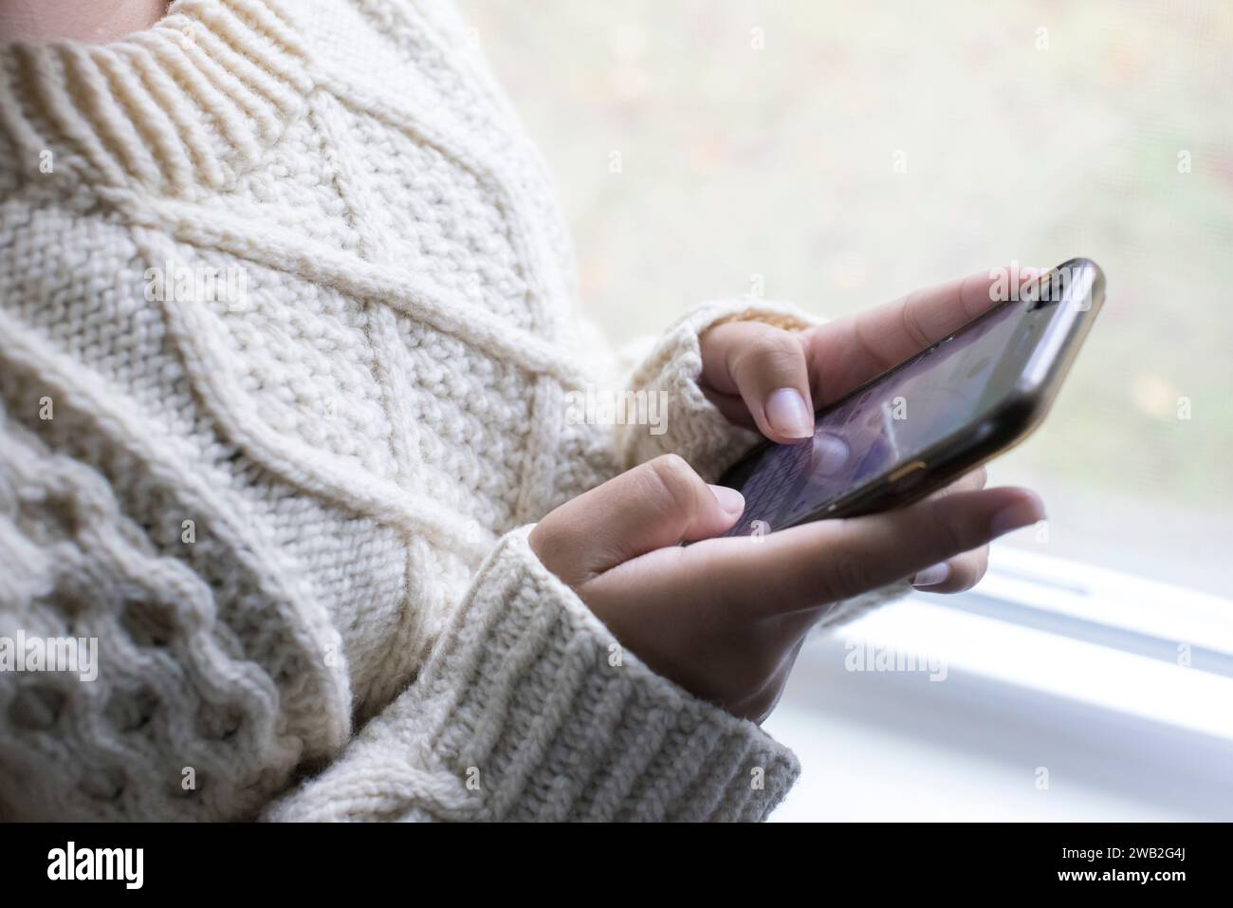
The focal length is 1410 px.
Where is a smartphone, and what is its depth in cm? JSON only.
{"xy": [926, 411], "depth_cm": 37.6}
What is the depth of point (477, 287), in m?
0.461
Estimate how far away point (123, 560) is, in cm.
37.1
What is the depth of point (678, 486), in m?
0.414
